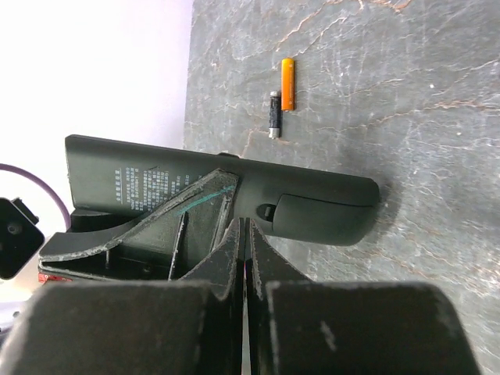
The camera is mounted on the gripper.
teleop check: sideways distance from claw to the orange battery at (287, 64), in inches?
1.4 to the right
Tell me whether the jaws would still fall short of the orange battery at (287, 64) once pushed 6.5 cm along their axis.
Yes
